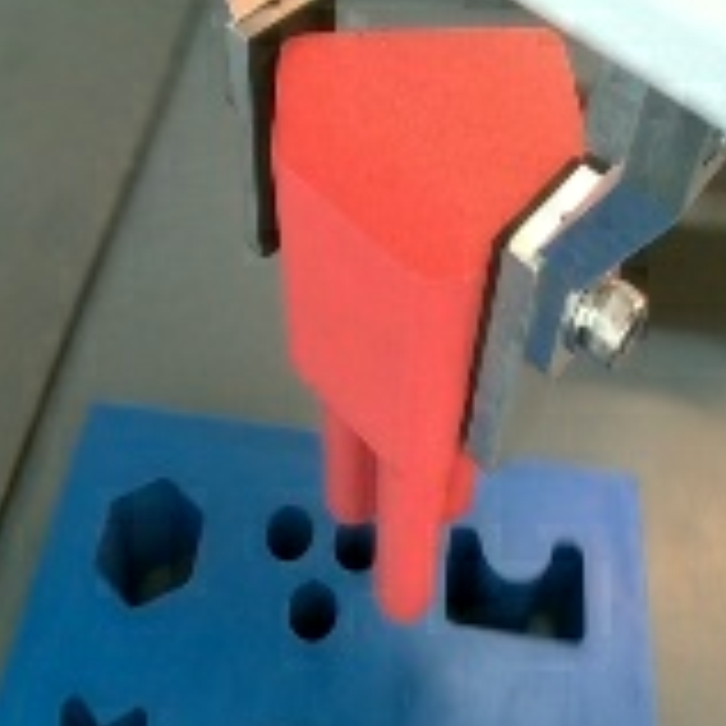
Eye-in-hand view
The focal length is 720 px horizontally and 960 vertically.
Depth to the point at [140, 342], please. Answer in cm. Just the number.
39.4

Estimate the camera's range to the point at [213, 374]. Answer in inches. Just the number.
15.1

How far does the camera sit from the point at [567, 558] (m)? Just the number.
0.280

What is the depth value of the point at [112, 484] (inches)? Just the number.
11.4

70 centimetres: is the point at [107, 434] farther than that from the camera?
no

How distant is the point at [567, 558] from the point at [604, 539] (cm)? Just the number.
1.5

